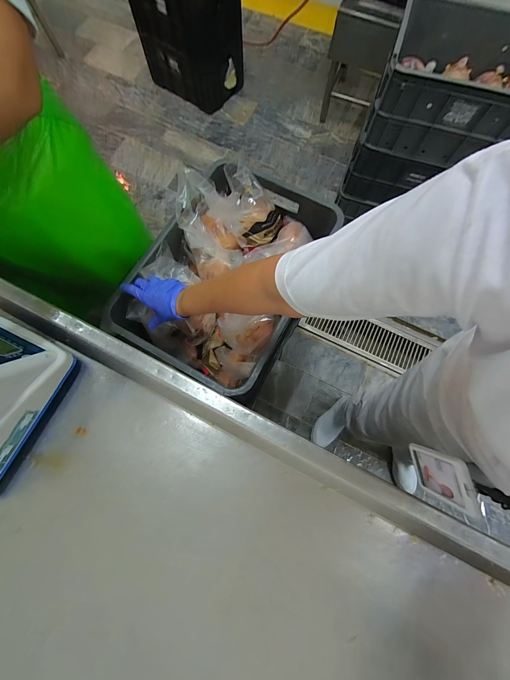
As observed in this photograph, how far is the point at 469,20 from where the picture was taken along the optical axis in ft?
2.764

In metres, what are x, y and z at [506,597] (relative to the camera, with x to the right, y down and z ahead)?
(0.368, 0.376, 0.402)

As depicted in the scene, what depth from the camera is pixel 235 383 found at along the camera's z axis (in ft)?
2.171

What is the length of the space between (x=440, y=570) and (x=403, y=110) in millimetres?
1155

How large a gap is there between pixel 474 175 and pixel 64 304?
0.956 meters

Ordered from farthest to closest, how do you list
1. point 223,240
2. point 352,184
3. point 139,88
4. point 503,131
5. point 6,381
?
point 139,88
point 352,184
point 503,131
point 223,240
point 6,381

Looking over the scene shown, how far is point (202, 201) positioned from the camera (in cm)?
66.5

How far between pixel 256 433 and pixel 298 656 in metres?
0.300

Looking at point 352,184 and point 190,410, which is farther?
point 352,184

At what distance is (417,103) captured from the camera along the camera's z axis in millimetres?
820

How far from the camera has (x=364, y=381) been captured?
1.254 m

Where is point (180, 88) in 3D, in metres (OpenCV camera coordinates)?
(-0.482, -1.628, 1.779)

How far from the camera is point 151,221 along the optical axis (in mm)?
1522

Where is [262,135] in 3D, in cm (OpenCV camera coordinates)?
(4.4, -124.7, 168.0)

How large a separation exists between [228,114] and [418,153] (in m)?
1.322

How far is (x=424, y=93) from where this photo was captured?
0.793 metres

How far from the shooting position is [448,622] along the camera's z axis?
0.402 meters

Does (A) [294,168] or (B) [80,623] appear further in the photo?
(A) [294,168]

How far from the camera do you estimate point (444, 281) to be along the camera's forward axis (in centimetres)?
17.2

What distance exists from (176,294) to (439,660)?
2.300 feet

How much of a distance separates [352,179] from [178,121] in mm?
1314

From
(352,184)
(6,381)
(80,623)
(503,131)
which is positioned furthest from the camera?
(352,184)

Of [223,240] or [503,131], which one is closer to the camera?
[223,240]
